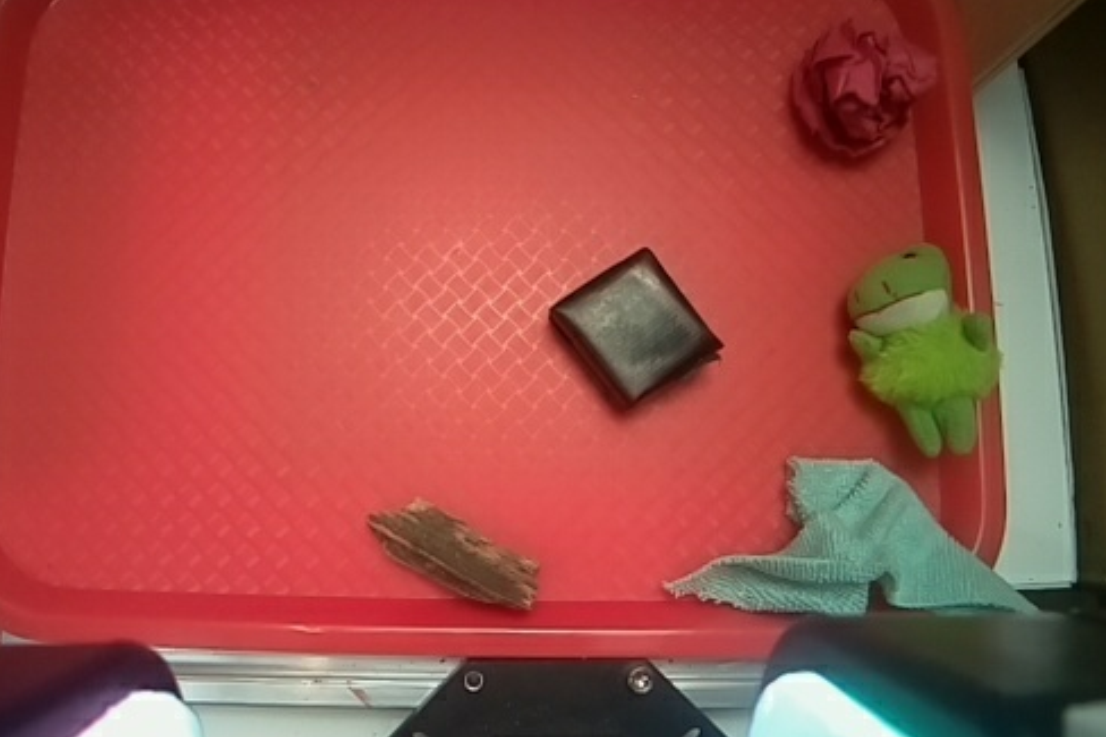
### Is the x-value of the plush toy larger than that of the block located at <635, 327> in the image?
yes

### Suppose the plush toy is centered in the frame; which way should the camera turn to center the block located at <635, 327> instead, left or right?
left

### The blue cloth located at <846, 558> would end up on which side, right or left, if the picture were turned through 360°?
right

